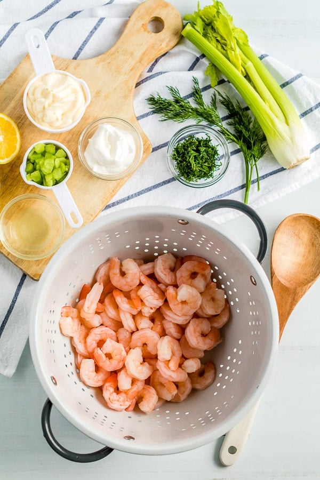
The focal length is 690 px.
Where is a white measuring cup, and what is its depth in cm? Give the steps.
Location: (46, 68)
Opposite edges: (31, 28), (66, 130)
Span in the image = √((66 - 31)² + (130 - 28)²) = 108 px
Actual span ≈ 12.5 cm
Depth = focal length · actual span / span in the image = 690 · 12.5 / 108 = 79.9 cm
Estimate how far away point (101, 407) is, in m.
0.73
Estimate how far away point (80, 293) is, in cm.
76.4
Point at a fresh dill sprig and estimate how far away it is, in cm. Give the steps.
Location: (213, 117)
Opposite edges: (152, 95), (265, 152)
Span in the image = √((265 - 152)² + (152 - 95)²) = 127 px
Actual span ≈ 15.3 cm
Depth = focal length · actual span / span in the image = 690 · 15.3 / 127 = 83.1 cm
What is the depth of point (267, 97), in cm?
83.6
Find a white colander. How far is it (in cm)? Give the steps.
Location: (228, 356)
Opposite edges: (94, 458), (220, 202)
Span in the image = √((220 - 94)² + (458 - 202)²) = 285 px
Actual span ≈ 29.3 cm
Depth = focal length · actual span / span in the image = 690 · 29.3 / 285 = 70.9 cm
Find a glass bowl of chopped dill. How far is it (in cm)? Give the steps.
Location: (198, 156)
Opposite edges: (178, 130), (217, 181)
Span in the image = √((217 - 178)² + (181 - 130)²) = 64 px
Actual span ≈ 7.7 cm
Depth = focal length · actual span / span in the image = 690 · 7.7 / 64 = 83.0 cm
